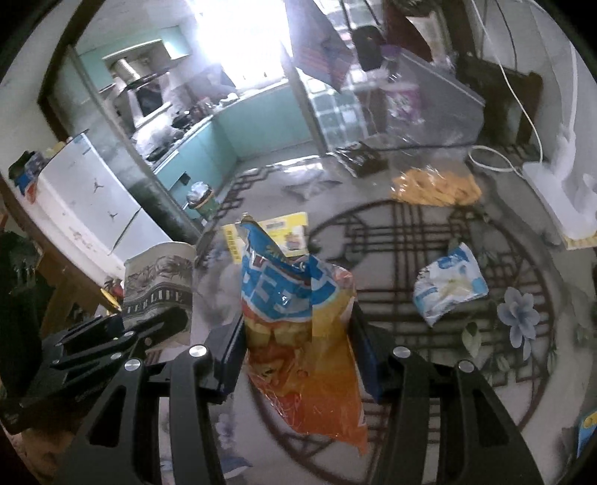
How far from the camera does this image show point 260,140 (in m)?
2.576

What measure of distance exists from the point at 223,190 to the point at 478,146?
8.043 ft

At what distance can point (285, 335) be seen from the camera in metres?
0.088

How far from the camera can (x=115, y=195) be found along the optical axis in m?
1.278

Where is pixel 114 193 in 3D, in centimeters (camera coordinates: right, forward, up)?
(-136.3, 126.5, 37.9)

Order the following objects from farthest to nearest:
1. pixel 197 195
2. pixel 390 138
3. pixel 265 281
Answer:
pixel 197 195
pixel 390 138
pixel 265 281

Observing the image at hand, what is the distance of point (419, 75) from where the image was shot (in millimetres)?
250

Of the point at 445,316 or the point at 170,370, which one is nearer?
the point at 170,370

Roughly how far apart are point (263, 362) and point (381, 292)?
0.734 ft

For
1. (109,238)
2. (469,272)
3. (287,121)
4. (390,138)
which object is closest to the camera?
(469,272)

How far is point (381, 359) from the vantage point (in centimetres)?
7.1

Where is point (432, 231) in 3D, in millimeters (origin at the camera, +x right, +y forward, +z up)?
(203, 306, 19)

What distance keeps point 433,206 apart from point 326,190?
0.708 ft

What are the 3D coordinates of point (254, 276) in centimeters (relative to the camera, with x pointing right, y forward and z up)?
(-1.8, 9.4, -1.4)

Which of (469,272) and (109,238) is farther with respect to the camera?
(109,238)

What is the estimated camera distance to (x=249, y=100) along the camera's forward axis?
2.175 meters

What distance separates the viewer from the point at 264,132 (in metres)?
2.480

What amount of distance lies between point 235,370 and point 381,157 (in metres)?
0.450

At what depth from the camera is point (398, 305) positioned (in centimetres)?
25.7

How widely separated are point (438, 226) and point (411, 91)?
217 mm

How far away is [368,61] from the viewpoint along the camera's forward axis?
2.081 ft

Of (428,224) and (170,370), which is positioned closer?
(170,370)

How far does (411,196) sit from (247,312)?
339 mm
